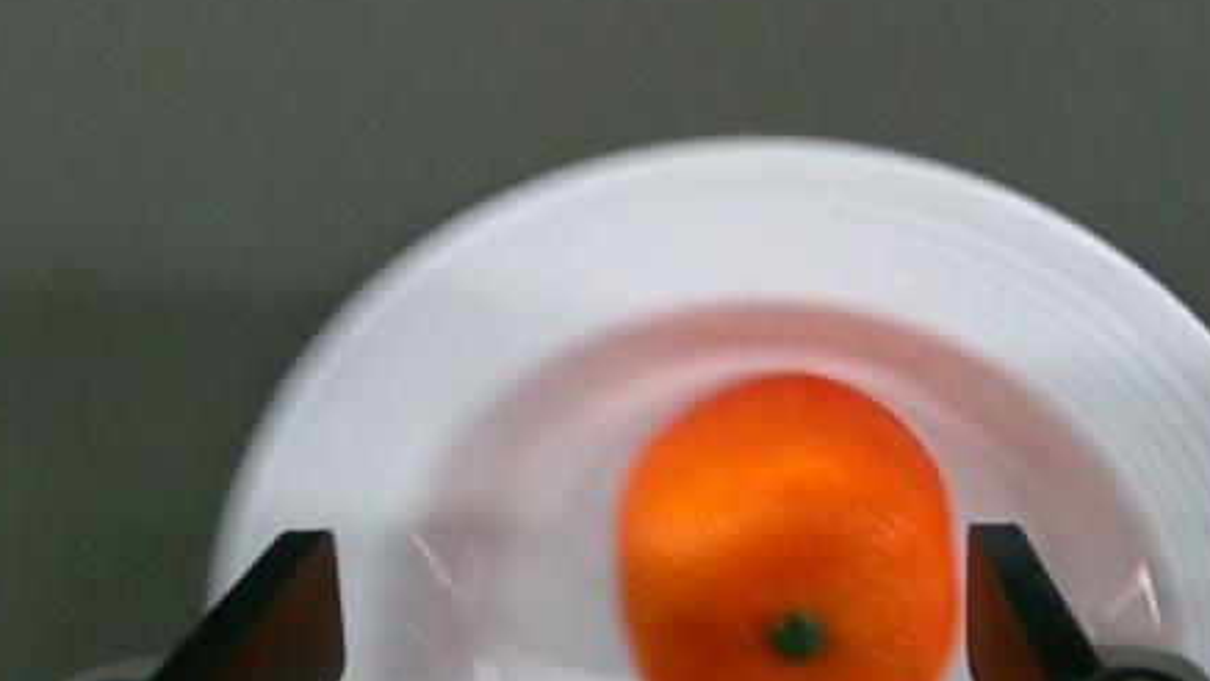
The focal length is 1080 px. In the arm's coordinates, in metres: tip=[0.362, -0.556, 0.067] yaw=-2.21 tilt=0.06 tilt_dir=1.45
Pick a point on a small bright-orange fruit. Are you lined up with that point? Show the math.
Small bright-orange fruit: at (787, 563)
Spot straight below the gripper: (670, 546)
Error right in the picture ≈ 0.019 m
Error up in the picture ≈ -0.001 m
Picture right, in the arm's axes = (cos(yaw), sin(yaw)) = (cos(-2.21), sin(-2.21)) = (-0.597, -0.803)
Picture up, in the arm's axes = (-sin(yaw), cos(yaw)) = (0.803, -0.597)
Move = error right × picture right + error up × picture up = 0.019 × (-0.597, -0.803) + (-0.001) × (0.803, -0.597) = (-0.012, -0.015) m
Goal = tip + move = (0.362, -0.556) + (-0.012, -0.015) = (0.350, -0.571) m
Distance to move = √((-0.012)² + (-0.015)²) = 0.019 m
Lined up (within 0.02 m)? 0.019 < 0.02, so yes
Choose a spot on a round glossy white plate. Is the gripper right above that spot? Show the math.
Round glossy white plate: at (1161, 375)
Spot straight below the gripper: (670, 546)
Error right in the picture ≈ 0.090 m
Error up in the picture ≈ 0.022 m
Picture right, in the arm's axes = (cos(yaw), sin(yaw)) = (cos(-2.21), sin(-2.21)) = (-0.597, -0.803)
Picture up, in the arm's axes = (-sin(yaw), cos(yaw)) = (0.803, -0.597)
Move = error right × picture right + error up × picture up = 0.090 × (-0.597, -0.803) + 0.022 × (0.803, -0.597) = (-0.036, -0.085) m
Goal = tip + move = (0.362, -0.556) + (-0.036, -0.085) = (0.326, -0.641) m
Distance to move = √((-0.036)² + (-0.085)²) = 0.092 m
Lined up (within 0.02 m)? 0.092 ≥ 0.02, so no
